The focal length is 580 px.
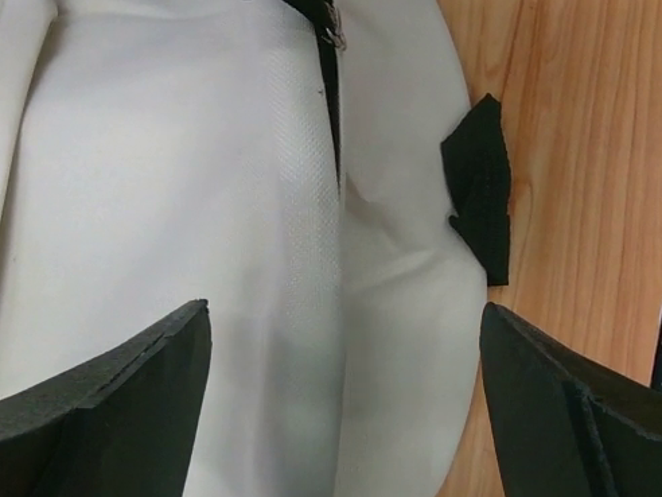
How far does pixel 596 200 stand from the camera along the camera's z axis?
0.696 ft

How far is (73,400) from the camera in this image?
0.281 feet

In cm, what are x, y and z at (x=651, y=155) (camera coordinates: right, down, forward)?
(11.6, -3.4, 20.5)

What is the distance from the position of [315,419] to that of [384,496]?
9.7 centimetres

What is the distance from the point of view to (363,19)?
218 millimetres

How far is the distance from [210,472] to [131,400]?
0.108 m

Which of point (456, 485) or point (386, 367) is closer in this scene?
point (386, 367)

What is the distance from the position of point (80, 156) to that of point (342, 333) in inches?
5.11

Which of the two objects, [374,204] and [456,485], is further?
[456,485]

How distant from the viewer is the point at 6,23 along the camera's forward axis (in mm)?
237

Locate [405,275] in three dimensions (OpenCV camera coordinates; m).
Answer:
(0.026, 0.009, 0.202)

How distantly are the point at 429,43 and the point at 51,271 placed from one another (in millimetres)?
160

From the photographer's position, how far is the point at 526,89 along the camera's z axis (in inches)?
8.81

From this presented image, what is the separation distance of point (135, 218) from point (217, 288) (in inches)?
1.58

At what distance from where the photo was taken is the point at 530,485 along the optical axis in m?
0.108

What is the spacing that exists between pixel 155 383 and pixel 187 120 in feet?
0.398

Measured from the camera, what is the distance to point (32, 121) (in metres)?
0.223

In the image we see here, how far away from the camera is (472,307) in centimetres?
21.0

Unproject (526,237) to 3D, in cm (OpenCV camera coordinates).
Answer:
(7.5, -0.4, 22.2)

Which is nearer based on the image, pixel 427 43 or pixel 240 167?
pixel 240 167

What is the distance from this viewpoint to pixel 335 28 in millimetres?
139
